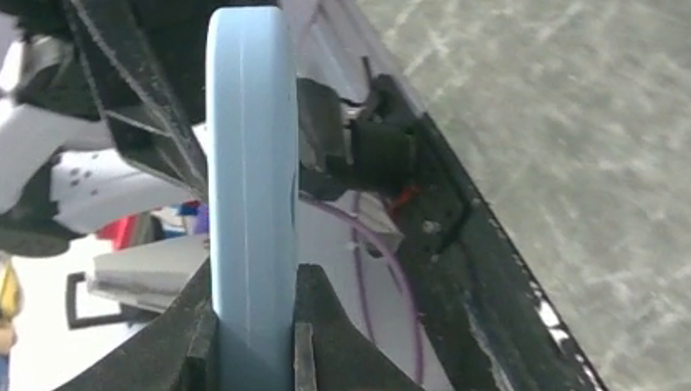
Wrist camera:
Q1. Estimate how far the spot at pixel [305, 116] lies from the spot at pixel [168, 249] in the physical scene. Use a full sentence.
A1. In the real scene, the spot at pixel [168, 249] and the spot at pixel [305, 116] are separated by 53.6 centimeters, point to point.

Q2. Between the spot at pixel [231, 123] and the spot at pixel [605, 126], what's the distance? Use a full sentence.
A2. The distance of the spot at pixel [231, 123] from the spot at pixel [605, 126] is about 41.4 centimeters.

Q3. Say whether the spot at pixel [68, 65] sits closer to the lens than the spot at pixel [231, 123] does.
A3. no

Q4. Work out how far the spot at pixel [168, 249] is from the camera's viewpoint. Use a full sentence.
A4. The estimated depth of the spot at pixel [168, 249] from the camera is 101.1 centimeters.

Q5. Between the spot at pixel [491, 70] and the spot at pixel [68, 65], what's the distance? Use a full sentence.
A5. As the crow flies, the spot at pixel [491, 70] to the spot at pixel [68, 65] is 32.7 centimeters.

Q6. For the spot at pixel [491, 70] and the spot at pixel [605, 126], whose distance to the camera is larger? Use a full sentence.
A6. Between the spot at pixel [491, 70] and the spot at pixel [605, 126], the more distant from the lens is the spot at pixel [491, 70].

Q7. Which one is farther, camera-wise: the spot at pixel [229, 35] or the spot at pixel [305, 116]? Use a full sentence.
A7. Between the spot at pixel [229, 35] and the spot at pixel [305, 116], the more distant from the lens is the spot at pixel [305, 116].

